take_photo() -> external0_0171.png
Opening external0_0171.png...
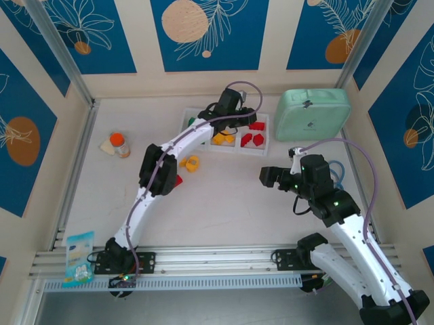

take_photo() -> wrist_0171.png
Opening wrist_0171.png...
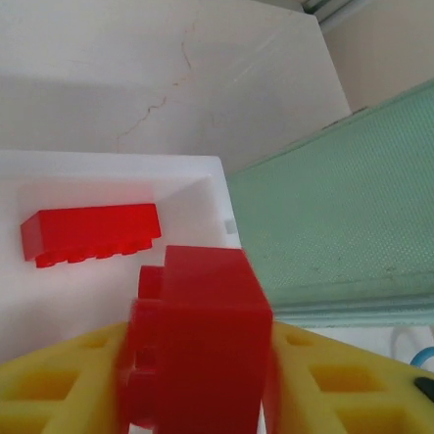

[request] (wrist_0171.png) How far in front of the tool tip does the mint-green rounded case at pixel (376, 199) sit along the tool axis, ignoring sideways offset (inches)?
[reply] Around 3.2 inches
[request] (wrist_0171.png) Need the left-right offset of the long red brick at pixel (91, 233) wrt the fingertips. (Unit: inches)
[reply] Left: 2.0 inches
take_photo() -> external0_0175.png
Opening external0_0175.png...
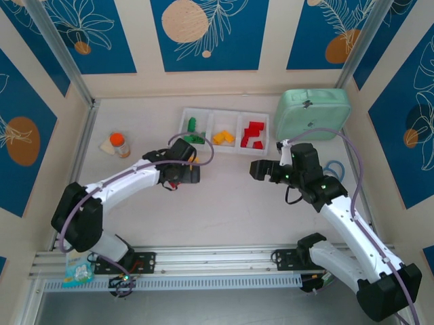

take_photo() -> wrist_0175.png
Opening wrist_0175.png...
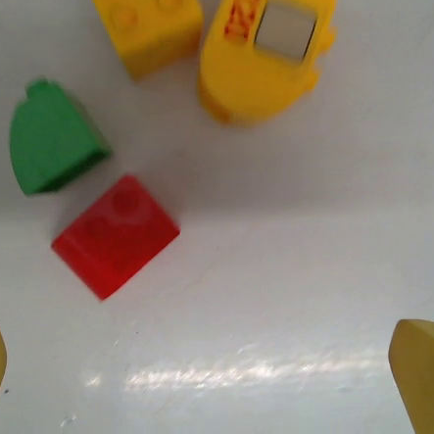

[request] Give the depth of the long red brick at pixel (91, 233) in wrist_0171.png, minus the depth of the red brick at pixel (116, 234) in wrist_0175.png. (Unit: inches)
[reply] 1.5 inches
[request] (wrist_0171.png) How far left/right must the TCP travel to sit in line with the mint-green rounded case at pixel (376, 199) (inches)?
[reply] Right: 3.1 inches
